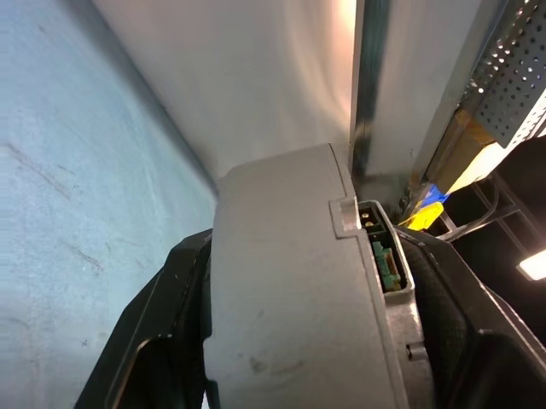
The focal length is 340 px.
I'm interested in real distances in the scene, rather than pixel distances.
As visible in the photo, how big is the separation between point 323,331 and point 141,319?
3.4 cm

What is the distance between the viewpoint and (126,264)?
0.761 ft

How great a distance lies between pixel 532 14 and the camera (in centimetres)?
41.2

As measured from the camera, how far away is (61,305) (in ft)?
0.506

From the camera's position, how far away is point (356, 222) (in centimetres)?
6.9

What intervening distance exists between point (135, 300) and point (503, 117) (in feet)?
1.951

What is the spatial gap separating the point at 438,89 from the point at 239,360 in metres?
0.602

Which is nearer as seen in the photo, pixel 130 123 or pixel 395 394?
pixel 395 394

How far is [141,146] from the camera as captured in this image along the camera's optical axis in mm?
381

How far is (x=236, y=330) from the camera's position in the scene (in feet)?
0.204

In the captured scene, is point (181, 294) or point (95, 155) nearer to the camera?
point (181, 294)

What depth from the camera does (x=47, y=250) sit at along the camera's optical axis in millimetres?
160

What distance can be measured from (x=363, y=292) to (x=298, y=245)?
0.015 meters

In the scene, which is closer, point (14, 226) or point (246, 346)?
point (246, 346)

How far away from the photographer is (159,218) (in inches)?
13.54

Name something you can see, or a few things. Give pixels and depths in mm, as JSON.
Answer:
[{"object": "grey housing", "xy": [290, 299], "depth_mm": 63}]

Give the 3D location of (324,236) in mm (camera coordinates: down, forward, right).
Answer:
(6, 68, 10)

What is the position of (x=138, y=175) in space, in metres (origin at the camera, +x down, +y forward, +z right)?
(-0.031, 0.331, -0.134)
